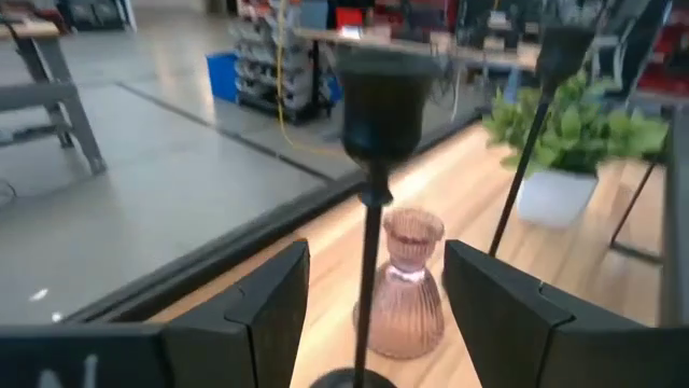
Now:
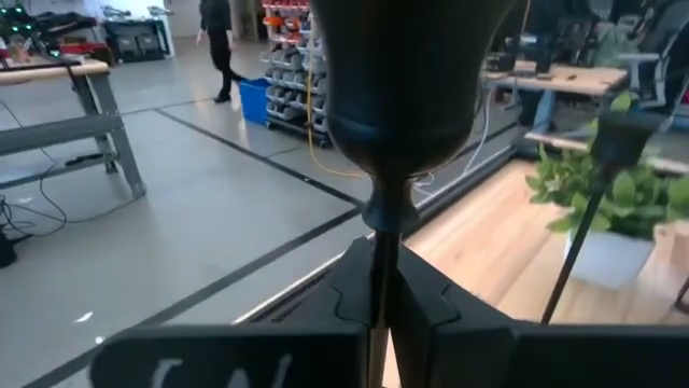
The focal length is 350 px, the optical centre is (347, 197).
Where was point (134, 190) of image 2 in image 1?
[92, 165]
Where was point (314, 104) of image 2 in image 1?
[286, 78]
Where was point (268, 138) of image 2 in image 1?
[238, 114]
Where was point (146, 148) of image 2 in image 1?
[106, 122]
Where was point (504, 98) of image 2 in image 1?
[474, 80]
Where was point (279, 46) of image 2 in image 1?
[248, 19]
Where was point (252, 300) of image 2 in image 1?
hidden
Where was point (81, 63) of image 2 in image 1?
[25, 23]
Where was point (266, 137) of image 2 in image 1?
[235, 113]
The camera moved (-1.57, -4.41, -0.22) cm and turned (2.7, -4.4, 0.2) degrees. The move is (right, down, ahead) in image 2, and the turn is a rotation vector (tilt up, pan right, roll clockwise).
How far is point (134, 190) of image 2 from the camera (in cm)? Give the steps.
In image 1: (92, 165)
Lens distortion: small
With the camera's turn undone = (92, 165) rotated by (-2.7, 4.4, -0.2) degrees = (132, 184)
Parallax in y = 184 − 190 = -6 px, too small to triangulate
Estimated depth ≈ 230.8 cm
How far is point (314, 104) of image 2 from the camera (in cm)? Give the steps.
In image 1: (286, 78)
Lens distortion: small
With the camera's turn undone = (286, 78) rotated by (-2.7, 4.4, -0.2) degrees = (314, 97)
Parallax in y = 97 − 104 = -7 px, too small to triangulate
Estimated depth ≈ 289.4 cm
